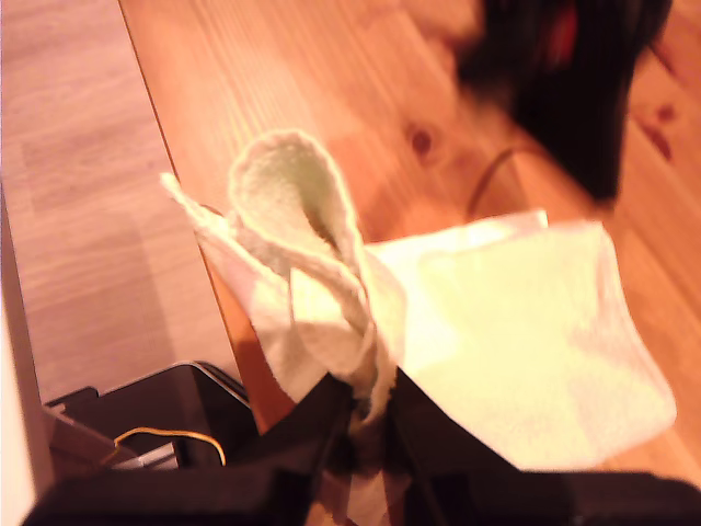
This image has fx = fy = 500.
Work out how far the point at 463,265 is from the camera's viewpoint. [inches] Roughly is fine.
10

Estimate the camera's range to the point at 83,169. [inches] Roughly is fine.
47

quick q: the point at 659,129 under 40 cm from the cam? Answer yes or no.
yes

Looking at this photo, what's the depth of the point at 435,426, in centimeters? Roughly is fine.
9

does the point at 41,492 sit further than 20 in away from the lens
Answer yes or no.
no

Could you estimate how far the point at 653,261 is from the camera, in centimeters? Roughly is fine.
27

